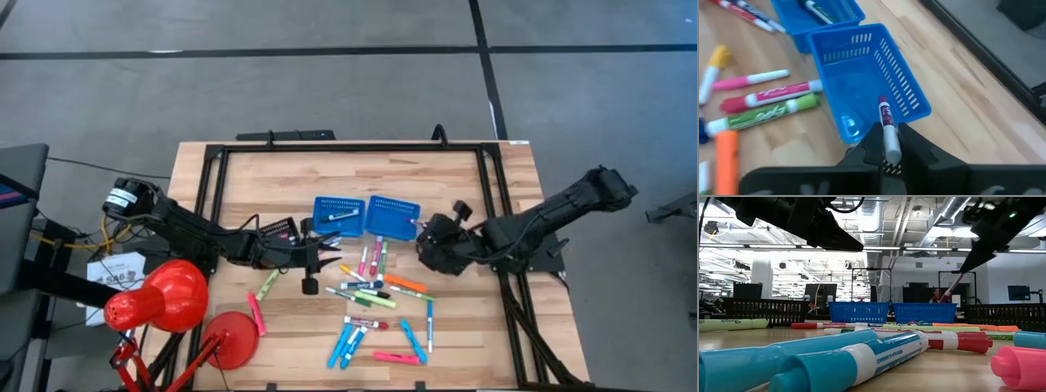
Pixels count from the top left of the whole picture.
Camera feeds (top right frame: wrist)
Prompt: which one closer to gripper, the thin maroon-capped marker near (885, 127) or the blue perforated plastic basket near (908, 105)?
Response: thin maroon-capped marker

